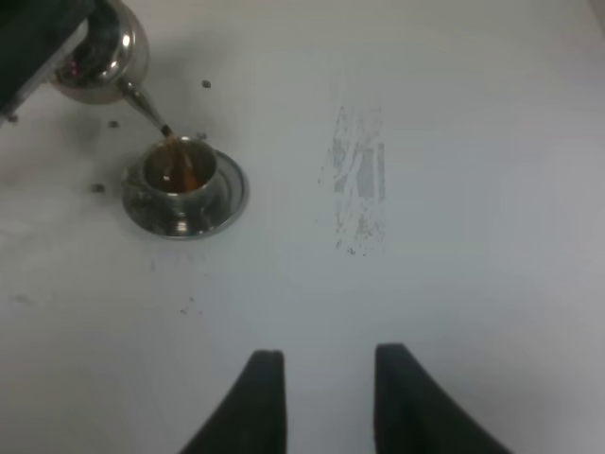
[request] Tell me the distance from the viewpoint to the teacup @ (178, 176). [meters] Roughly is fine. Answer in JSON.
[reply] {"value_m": 0.43}
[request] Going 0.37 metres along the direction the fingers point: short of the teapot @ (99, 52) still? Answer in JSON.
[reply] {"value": false}
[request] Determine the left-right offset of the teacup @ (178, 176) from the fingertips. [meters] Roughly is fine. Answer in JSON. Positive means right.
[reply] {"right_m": -0.10}
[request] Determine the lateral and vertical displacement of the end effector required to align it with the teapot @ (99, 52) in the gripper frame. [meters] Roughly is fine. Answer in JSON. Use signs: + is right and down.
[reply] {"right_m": -0.12, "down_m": -0.04}
